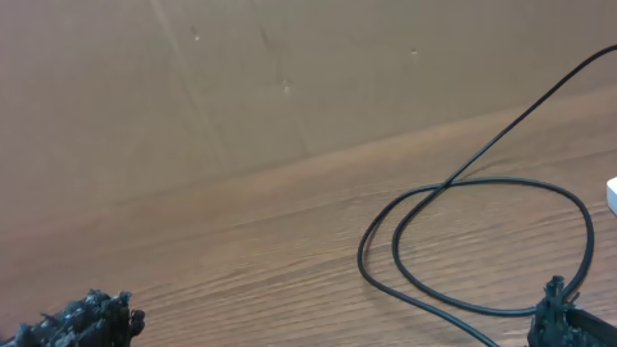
Ranking the spot at (599, 328) and the spot at (355, 322) by distance from the camera, which comes out farther?
the spot at (355, 322)
what is distance of the spot at (481, 100) to the camera
approximately 576 mm
What is the depth value of the spot at (164, 90)?
approximately 654 mm
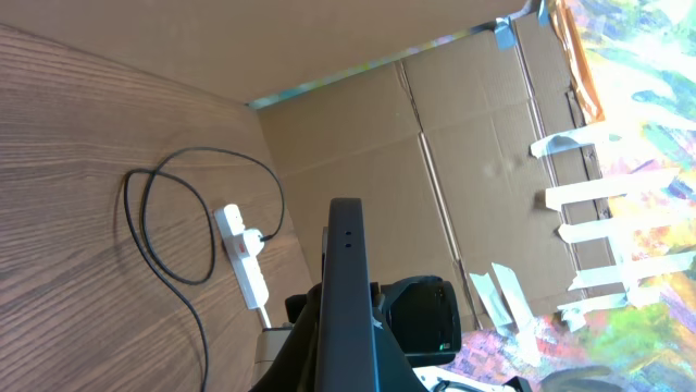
Ranking the spot at (197, 308) and the spot at (408, 195) by distance from the camera, which comes out farther?
the spot at (408, 195)
what is distance of the spot at (641, 112) to the camera
approximately 908 mm
What is the depth value of the spot at (511, 180)?
approximately 969 mm
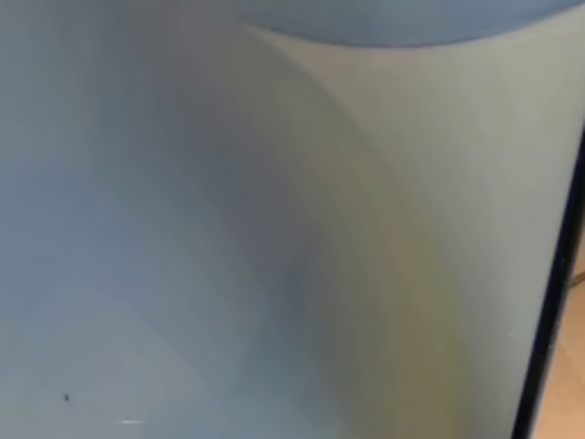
what is distance of the spot at (12, 371) to the camera
approximately 76 mm
What is the depth value of the spot at (151, 293)?
approximately 76 mm
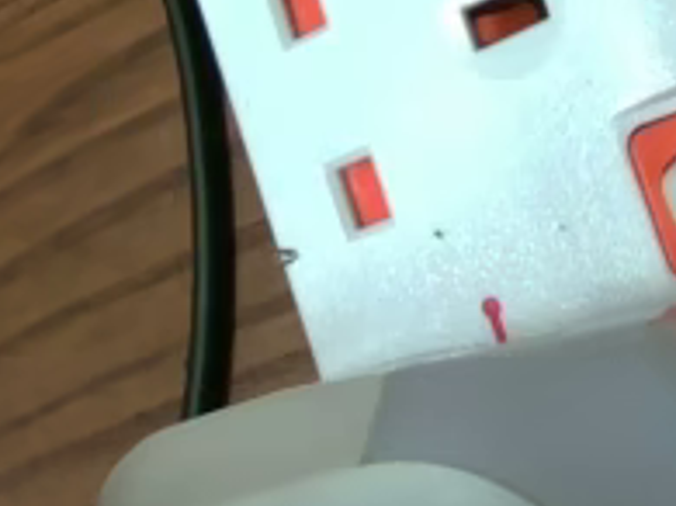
what is distance of the spot at (469, 497) to the camera
approximately 81 mm
What is the depth value of the spot at (265, 230)?
approximately 159 mm
